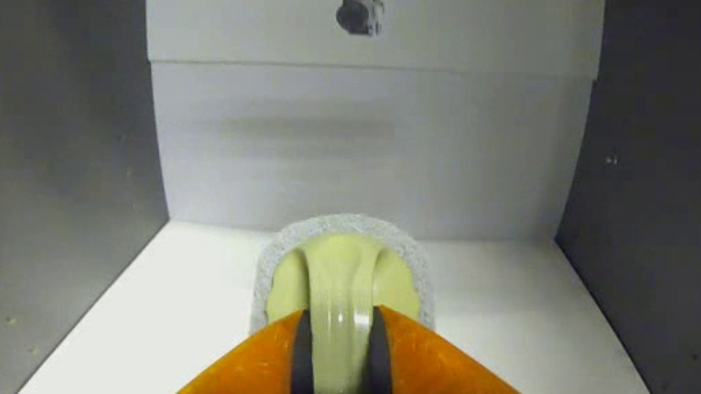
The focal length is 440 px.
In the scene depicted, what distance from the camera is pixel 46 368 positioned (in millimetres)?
213

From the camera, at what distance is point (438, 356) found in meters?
0.118

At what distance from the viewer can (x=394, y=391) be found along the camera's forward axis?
0.333ft

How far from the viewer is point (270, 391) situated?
3.97 inches

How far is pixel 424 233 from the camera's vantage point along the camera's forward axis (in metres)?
0.389

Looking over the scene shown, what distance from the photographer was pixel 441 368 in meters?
0.111

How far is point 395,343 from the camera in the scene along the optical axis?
12.8 cm

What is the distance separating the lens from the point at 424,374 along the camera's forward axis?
109 millimetres
